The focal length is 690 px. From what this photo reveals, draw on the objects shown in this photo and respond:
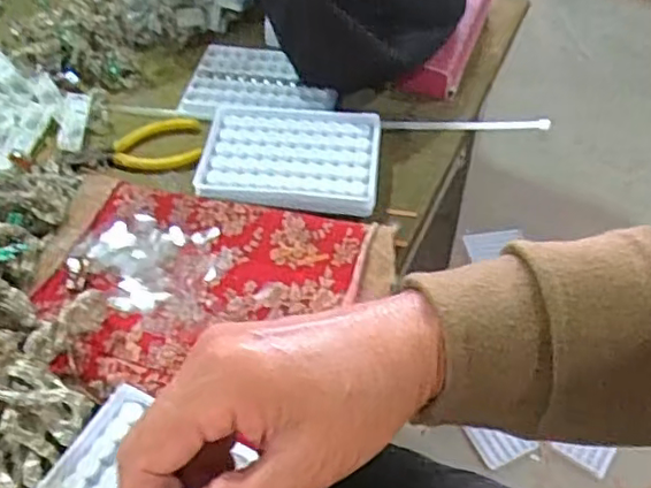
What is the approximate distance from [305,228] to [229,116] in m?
0.13

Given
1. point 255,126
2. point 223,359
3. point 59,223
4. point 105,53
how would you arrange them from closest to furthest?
point 223,359 < point 59,223 < point 255,126 < point 105,53

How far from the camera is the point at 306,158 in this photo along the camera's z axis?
512 millimetres

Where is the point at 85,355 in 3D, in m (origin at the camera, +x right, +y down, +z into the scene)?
(-0.142, 0.066, 0.410)

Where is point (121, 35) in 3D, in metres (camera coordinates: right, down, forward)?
(-0.182, -0.186, 0.617)

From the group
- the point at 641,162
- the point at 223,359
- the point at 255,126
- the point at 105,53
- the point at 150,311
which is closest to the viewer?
the point at 223,359

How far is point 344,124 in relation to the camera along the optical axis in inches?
20.90

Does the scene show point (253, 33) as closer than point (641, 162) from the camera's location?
Yes

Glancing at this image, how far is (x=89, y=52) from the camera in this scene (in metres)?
0.60

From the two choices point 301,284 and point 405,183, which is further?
point 405,183

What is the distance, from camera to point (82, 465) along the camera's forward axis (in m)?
0.36

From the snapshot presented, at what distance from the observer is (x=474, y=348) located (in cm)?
25.9

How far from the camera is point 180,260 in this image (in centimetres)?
46.1

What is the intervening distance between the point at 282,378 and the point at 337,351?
0.92 inches

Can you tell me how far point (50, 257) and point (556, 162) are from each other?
4.442 ft

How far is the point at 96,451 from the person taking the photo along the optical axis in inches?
14.34

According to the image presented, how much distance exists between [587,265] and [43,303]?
0.33m

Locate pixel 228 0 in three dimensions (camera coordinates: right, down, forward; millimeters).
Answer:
(-88, -219, 624)

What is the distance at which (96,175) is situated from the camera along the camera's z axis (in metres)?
0.51

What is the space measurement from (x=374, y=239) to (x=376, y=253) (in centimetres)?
1.0

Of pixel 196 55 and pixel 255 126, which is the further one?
pixel 196 55

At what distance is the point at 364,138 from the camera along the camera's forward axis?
52.4cm
